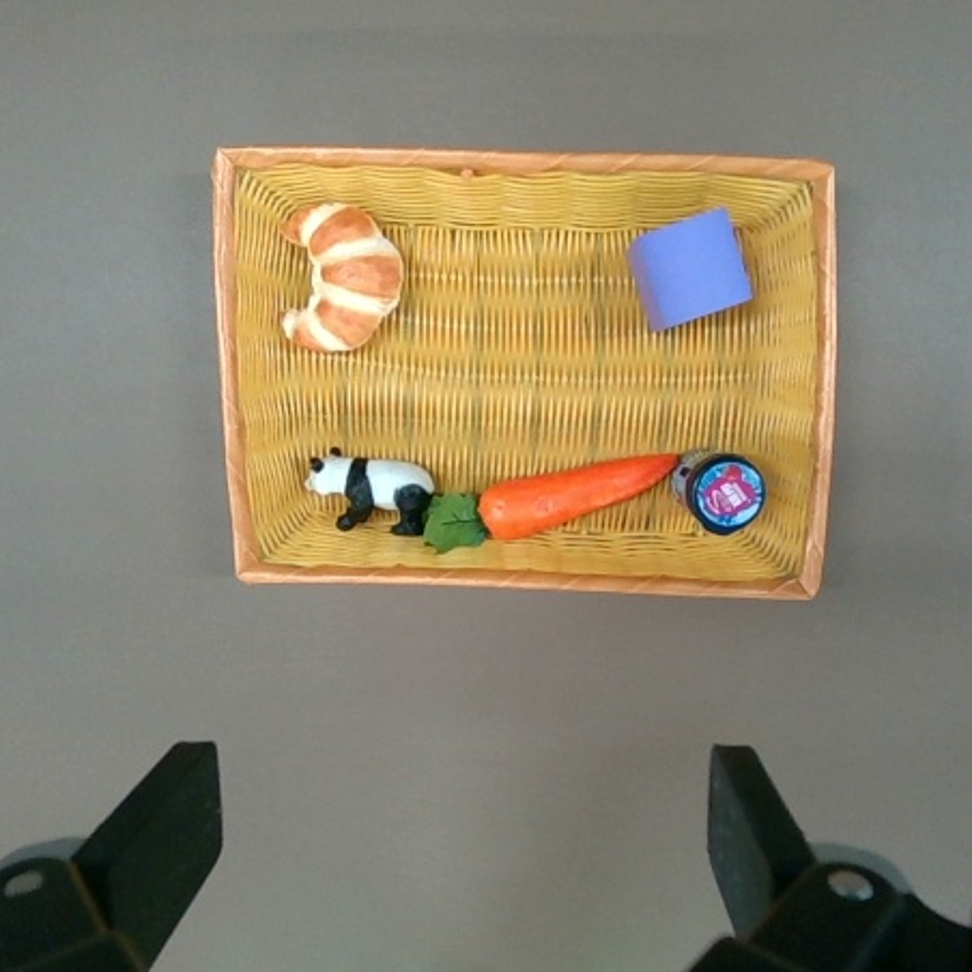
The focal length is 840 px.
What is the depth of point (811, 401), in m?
0.54
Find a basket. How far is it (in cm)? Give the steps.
Pixel: (517, 362)
Endpoints: (223, 366), (833, 378)
Size in pixels = sqrt((833 - 223)**2 + (378 - 366)**2) = 610 px
Actual size ~ 39.6 cm
Distance from the camera = focal length * actual size / size in pixels = 840 * 39.6 / 610 = 54.5 cm
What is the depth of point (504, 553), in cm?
58.6
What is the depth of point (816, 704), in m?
0.63
